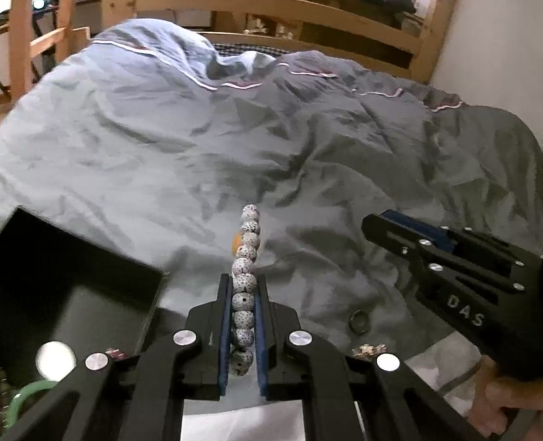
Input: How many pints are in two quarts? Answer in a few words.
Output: Four pints
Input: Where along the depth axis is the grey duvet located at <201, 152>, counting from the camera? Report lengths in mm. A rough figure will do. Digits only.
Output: 289
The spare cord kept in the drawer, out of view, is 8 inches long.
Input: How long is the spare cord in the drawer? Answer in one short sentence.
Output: The spare cord is 8 inches long.
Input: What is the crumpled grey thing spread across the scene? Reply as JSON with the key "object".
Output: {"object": "grey cloth"}
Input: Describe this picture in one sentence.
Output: A black gripper holds or hovers over a string of pale grey beads above a crumpled grey cloth, with a black open-topped box on the left and another black mechanical part and a hand on the right.
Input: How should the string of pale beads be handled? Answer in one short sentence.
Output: Grip it gently so the string doesn't snap and scatter the beads.
